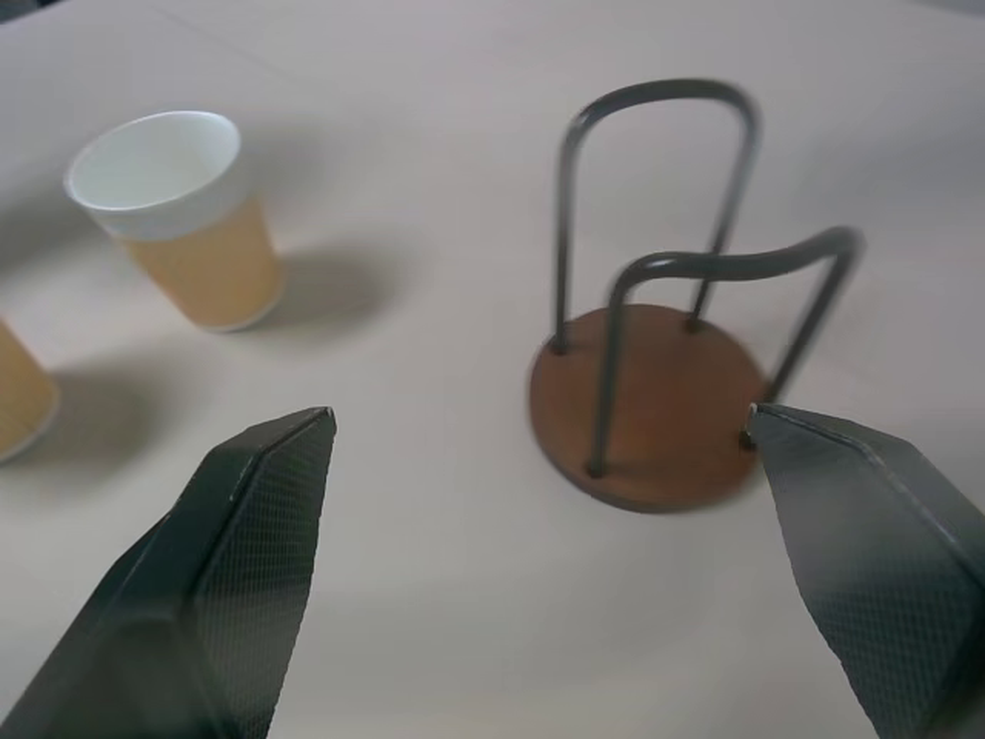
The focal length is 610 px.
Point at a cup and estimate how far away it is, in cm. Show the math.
Location: (176, 214)
Edge pixels: (141, 265), (245, 163)
Size in the image = √((245 − 141)² + (265 − 163)²) = 146 px
Real size ≈ 6.6 cm
Distance = focal length × real size ÷ size in the image = 610 × 6.6 ÷ 146 = 27.6 cm
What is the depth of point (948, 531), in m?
0.06
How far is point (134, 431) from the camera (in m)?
0.28
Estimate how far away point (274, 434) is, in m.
0.08
